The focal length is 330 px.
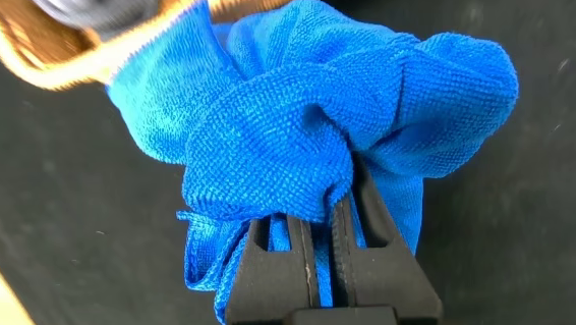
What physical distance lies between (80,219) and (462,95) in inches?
11.90

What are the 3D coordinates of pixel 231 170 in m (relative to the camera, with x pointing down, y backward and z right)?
(0.002, -0.081, -0.014)

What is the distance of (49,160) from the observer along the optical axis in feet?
0.874

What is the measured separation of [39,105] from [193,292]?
201mm

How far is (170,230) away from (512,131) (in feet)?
0.919

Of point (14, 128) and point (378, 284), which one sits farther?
point (14, 128)

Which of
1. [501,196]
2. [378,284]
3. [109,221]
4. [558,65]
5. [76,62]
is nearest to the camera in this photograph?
[378,284]

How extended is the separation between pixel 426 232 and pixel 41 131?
32.4cm

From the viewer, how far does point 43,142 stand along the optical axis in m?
0.264

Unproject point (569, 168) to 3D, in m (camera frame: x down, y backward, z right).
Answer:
(0.005, -0.247, 0.210)

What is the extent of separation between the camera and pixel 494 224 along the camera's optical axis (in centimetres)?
26.2

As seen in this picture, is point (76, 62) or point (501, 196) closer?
point (76, 62)

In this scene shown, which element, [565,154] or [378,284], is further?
[565,154]

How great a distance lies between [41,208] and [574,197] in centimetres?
43.0

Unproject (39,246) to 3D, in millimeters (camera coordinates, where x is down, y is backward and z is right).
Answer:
(74, -283, -219)

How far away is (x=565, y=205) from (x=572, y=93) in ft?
0.280

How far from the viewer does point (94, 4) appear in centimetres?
19.1

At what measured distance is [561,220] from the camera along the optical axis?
0.846 feet

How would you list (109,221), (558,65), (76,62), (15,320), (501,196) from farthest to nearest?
(15,320), (109,221), (501,196), (558,65), (76,62)

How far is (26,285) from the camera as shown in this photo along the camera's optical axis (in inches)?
11.67

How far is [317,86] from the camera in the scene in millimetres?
78

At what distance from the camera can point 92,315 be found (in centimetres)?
29.8

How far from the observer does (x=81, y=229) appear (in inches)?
11.01
